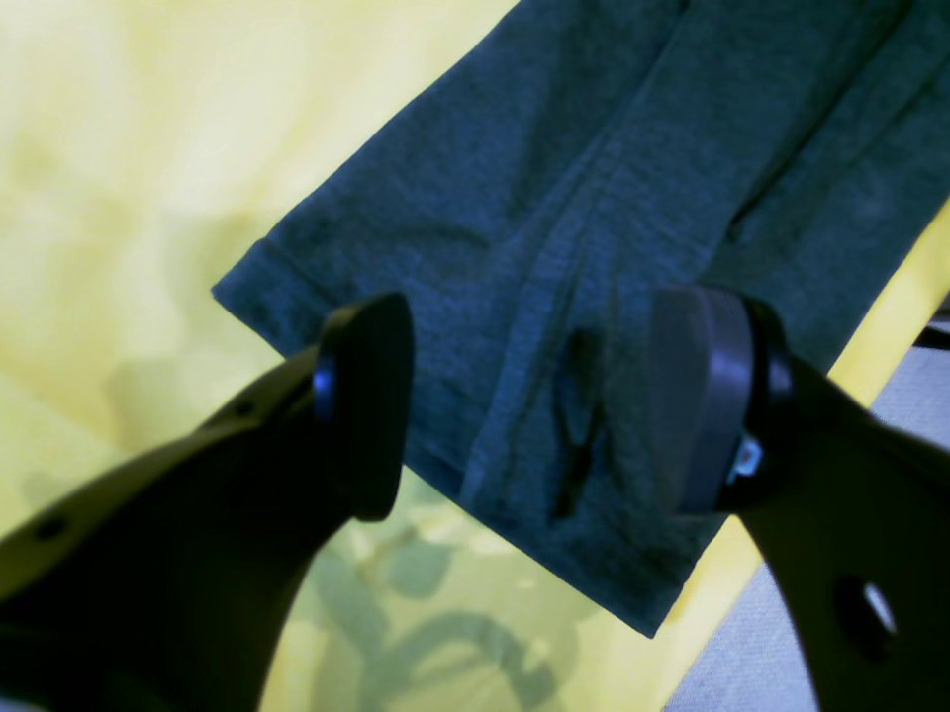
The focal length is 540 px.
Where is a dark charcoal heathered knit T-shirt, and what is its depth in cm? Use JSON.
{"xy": [631, 187], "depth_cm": 17.2}
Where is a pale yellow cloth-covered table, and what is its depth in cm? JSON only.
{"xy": [66, 197], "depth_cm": 15.8}
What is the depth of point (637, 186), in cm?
17.2
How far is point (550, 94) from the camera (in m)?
0.183
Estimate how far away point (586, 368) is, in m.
0.180
